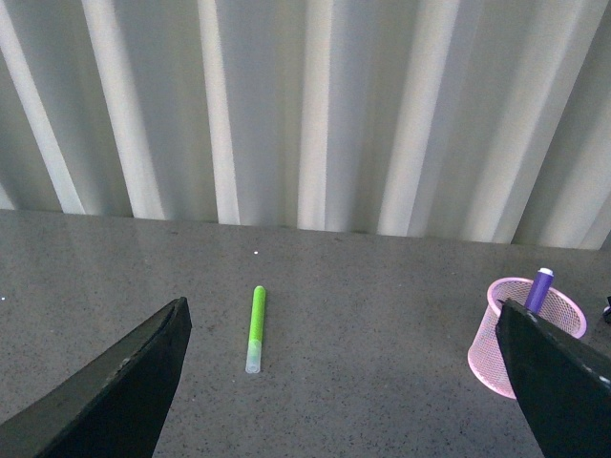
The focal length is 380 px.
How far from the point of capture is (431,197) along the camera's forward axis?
650 mm

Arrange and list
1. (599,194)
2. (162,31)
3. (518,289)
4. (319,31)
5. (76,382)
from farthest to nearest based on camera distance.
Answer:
(599,194) → (162,31) → (319,31) → (518,289) → (76,382)

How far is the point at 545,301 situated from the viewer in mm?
411

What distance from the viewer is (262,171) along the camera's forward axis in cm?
65.0

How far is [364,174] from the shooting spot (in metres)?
0.652

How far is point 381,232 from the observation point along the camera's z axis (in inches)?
27.55

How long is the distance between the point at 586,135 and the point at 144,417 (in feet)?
2.385

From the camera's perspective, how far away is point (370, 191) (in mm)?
674

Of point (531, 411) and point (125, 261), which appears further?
point (125, 261)

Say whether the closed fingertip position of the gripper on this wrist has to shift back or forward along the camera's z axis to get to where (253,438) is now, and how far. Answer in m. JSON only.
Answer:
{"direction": "forward", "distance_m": 0.249}

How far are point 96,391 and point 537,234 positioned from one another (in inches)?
31.07

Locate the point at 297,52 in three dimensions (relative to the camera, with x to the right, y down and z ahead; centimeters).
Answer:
(-1.1, -26.4, 54.8)

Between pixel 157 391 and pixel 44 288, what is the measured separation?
546mm

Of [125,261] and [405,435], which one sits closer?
[405,435]

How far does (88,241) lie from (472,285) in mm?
613

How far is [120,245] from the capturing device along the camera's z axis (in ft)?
2.018

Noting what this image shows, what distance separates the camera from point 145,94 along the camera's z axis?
57.2 cm

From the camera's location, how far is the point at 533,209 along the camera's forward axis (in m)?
0.683

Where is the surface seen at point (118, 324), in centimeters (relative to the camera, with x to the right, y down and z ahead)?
(-22.9, 11.1, 46.6)

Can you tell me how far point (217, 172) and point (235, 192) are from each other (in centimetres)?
4.4

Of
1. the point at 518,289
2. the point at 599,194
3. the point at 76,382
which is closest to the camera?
the point at 76,382

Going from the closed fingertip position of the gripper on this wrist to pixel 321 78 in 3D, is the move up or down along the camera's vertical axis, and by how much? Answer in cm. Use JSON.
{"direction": "up", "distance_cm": 24.1}

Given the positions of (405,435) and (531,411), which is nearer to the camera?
(531,411)

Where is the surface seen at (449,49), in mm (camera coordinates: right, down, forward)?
(193, -248, 505)

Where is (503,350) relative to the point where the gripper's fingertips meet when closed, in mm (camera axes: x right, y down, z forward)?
(42, 9, -4)

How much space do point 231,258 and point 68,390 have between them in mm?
540

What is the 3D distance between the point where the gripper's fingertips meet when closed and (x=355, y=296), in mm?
443
